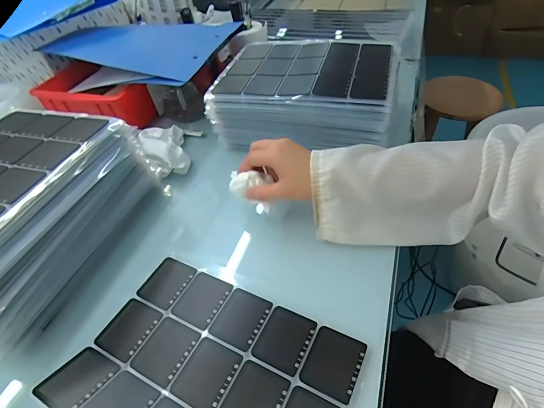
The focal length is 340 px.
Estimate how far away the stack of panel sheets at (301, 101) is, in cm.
57.0
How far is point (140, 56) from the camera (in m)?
0.663
